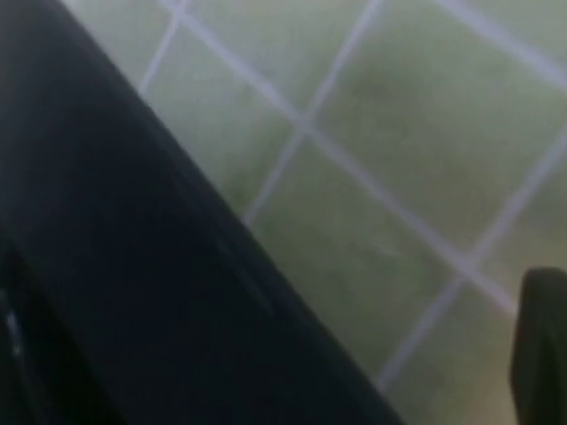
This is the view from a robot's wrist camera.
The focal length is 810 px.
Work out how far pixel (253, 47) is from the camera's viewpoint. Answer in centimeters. 21.5 centimeters
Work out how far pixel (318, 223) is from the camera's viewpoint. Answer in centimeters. 20.6 centimeters
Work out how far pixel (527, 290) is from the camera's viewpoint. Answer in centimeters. 11.6 centimeters
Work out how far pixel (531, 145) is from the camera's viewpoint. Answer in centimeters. 16.8 centimeters
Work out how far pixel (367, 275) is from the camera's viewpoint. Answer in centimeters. 19.5 centimeters
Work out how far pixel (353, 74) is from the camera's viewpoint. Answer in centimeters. 19.5 centimeters
